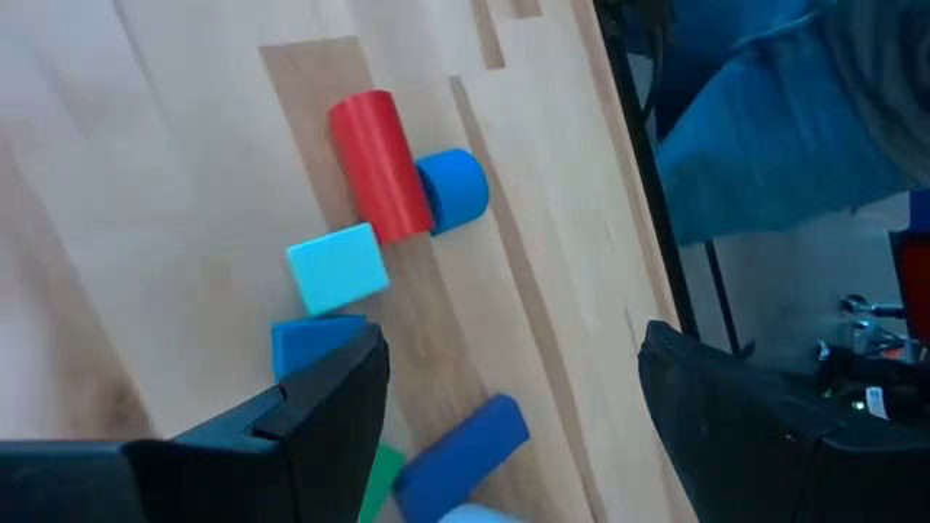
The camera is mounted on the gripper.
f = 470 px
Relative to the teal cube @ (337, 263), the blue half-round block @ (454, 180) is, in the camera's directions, 2in to the right, 2in up and 1in forward.
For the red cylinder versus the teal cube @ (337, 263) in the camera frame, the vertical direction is up.
